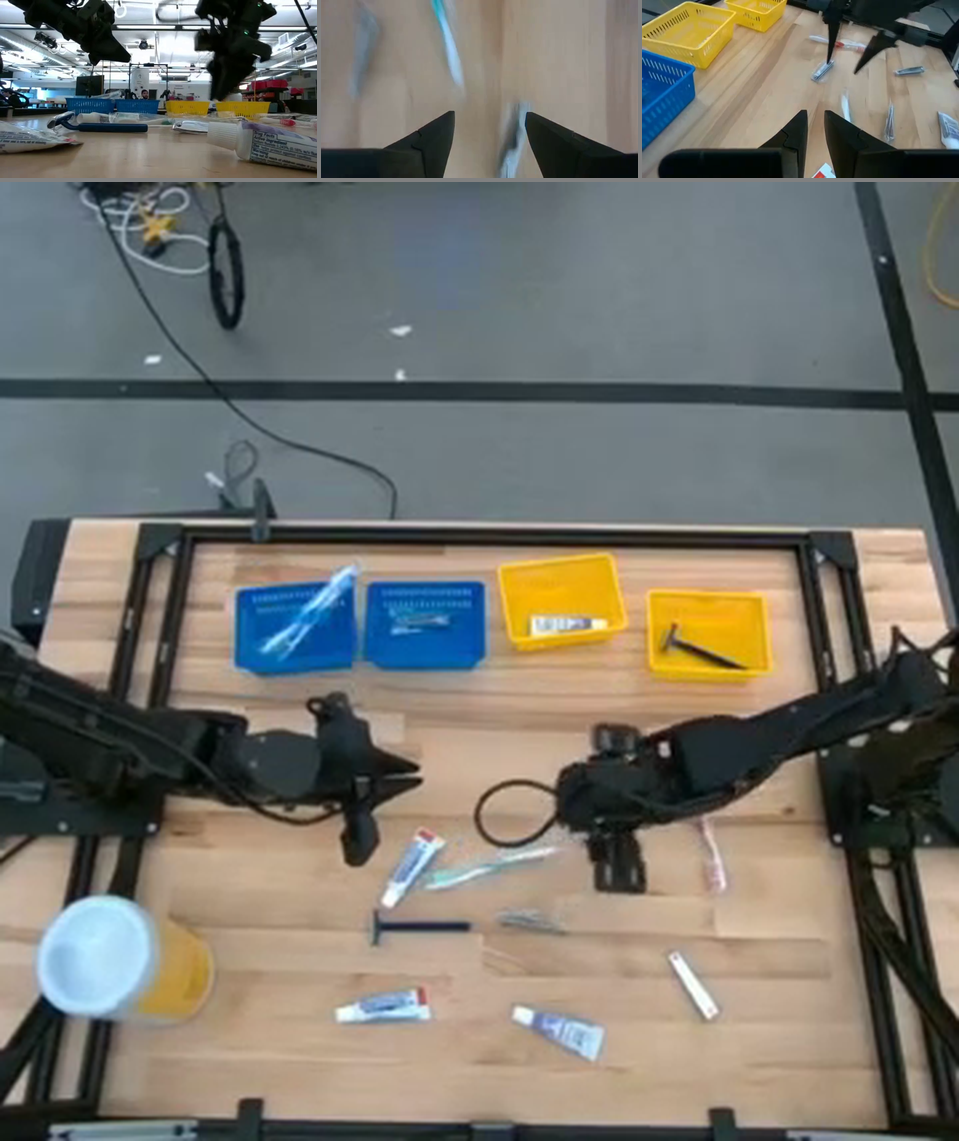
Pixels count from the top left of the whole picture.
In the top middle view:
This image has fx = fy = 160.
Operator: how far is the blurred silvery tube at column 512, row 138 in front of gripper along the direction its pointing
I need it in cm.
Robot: Looks like 3.4 cm.
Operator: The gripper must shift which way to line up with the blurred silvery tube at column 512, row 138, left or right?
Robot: Confirmed: right.
